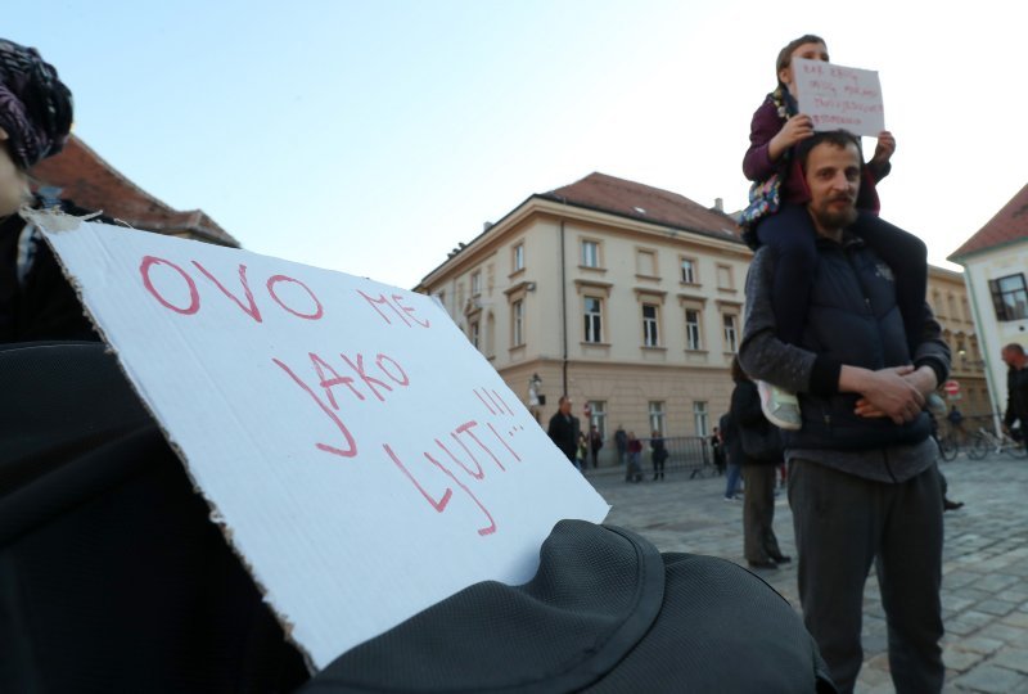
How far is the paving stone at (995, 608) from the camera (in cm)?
257.8
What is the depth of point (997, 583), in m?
2.98
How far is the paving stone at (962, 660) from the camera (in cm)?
205.5
